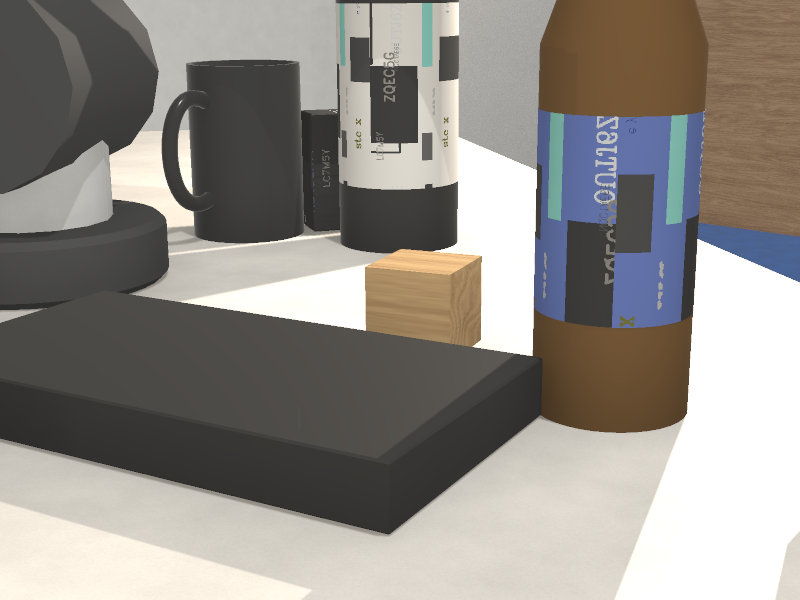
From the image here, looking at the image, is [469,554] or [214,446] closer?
[469,554]

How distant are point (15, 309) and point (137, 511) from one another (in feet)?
0.882

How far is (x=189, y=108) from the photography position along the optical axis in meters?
0.759

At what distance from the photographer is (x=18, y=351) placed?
1.485 ft

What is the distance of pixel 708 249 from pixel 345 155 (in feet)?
0.766

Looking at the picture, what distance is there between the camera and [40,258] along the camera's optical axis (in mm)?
595

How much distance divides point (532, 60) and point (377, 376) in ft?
6.904

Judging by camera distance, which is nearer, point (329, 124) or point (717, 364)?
point (717, 364)

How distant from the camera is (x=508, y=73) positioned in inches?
95.82

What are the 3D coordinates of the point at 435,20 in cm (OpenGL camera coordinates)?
(2.1, 16.6, -69.8)

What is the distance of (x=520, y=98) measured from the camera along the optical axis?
2453 millimetres

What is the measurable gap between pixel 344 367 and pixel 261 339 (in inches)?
1.98

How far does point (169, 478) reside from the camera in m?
0.390

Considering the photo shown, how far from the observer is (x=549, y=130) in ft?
1.378

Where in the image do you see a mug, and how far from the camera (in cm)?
[240,150], 74.4 cm

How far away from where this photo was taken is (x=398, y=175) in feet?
2.341

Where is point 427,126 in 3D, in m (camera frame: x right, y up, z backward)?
(0.017, 0.105, -0.711)

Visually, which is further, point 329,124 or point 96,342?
point 329,124
